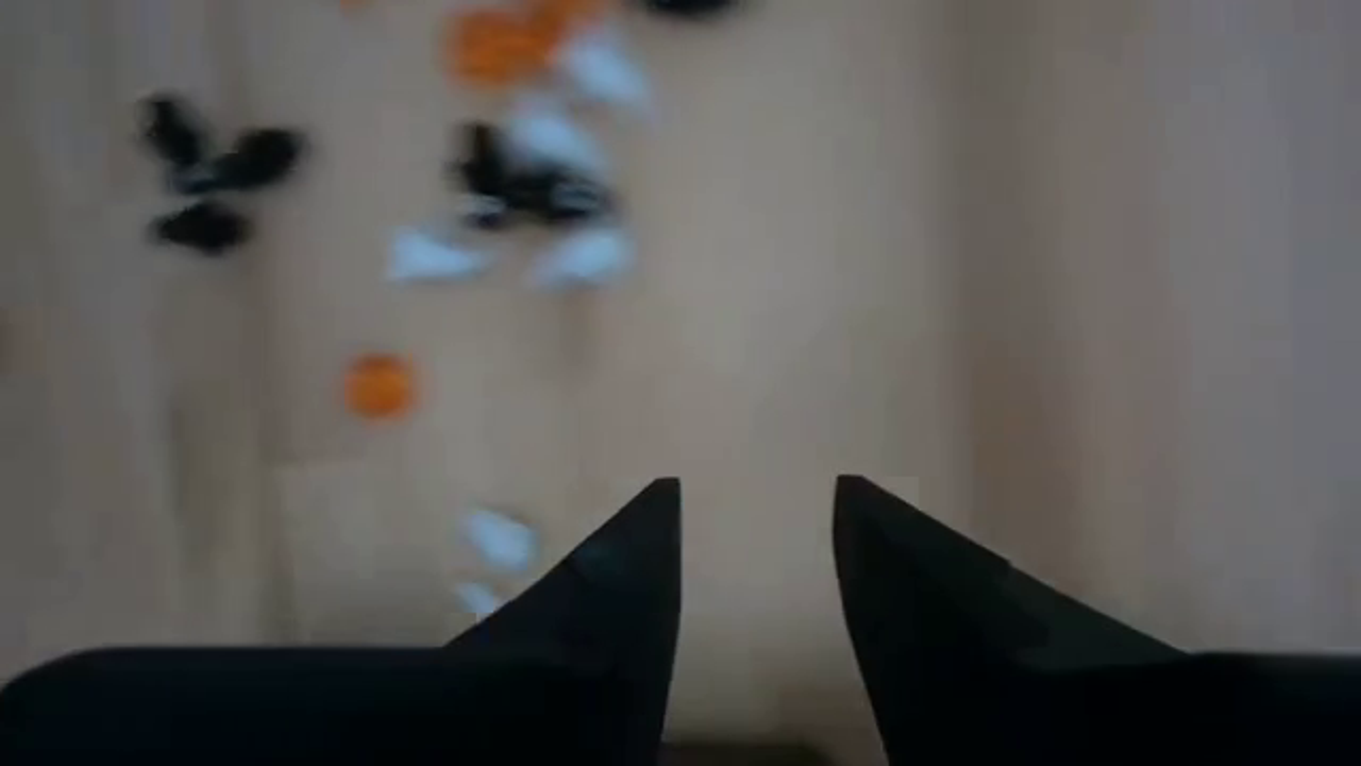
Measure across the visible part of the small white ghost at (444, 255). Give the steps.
True span ≈ 3.3 cm
Edge pixels: (392, 255), (488, 255)
Apparent span = 488 - 392 = 96 px
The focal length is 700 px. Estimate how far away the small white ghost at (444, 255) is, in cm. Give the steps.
Depth = focal length × true span / apparent span = 700 × 3.3 / 96 = 24.1 cm
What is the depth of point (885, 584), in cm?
8.3
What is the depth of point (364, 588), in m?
0.26
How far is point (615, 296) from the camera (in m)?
0.23
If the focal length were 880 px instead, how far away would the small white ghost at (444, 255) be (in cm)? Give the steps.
Depth = focal length × true span / apparent span = 880 × 3.3 / 96 = 30.2 cm
